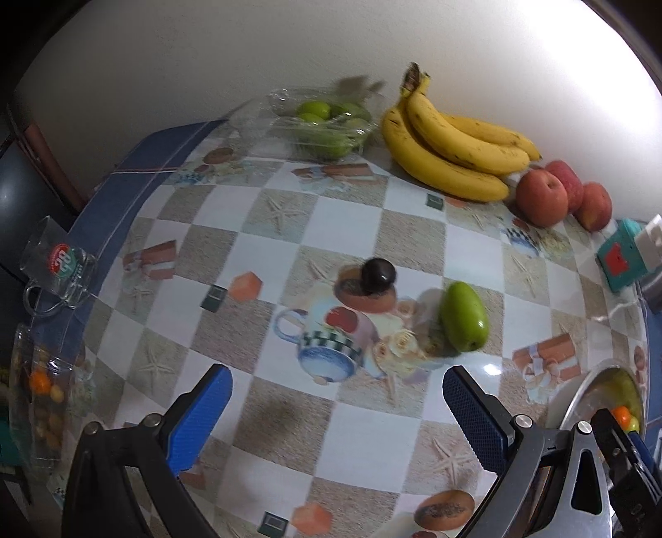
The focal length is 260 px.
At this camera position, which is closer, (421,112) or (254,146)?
(421,112)

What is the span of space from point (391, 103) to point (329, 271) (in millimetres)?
278

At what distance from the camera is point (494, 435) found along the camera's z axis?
0.200ft

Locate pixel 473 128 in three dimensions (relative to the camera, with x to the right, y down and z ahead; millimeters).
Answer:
(166, -197, 226)

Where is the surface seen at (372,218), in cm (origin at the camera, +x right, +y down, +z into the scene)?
(3.7, -7.2, 24.2)

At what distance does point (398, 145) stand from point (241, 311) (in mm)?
238

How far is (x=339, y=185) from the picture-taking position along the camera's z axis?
0.859 ft

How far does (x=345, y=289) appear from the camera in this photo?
0.699 feet

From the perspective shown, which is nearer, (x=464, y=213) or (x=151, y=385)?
(x=151, y=385)

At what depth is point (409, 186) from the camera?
262mm

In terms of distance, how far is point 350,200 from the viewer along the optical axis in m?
0.252

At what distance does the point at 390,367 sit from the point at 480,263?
135 millimetres

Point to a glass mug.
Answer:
(58, 268)

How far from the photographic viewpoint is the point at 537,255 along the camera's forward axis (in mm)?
220

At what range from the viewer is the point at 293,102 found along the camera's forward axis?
1.016ft

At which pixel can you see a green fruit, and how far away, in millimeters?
(464, 316), 167 millimeters

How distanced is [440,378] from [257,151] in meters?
0.352

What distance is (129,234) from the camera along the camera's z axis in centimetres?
25.2

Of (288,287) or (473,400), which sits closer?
(473,400)

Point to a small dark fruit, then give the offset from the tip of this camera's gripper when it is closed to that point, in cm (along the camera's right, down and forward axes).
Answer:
[377, 276], offset (3.3, -4.7, 6.4)
